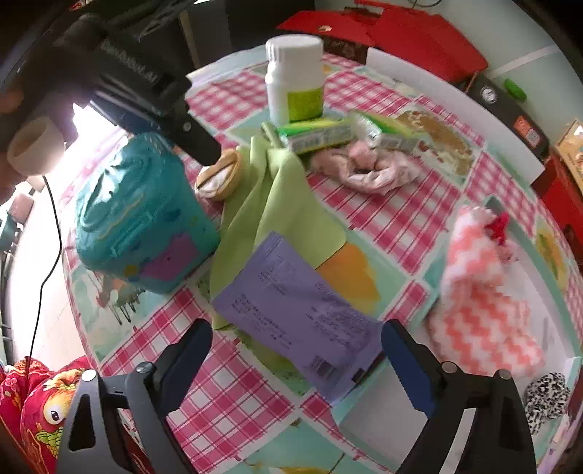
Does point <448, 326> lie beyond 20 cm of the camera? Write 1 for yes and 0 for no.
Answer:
0
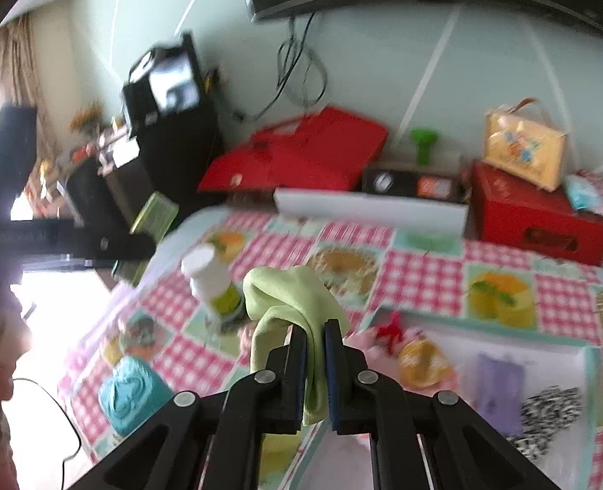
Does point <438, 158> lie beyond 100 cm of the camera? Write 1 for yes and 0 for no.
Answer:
0
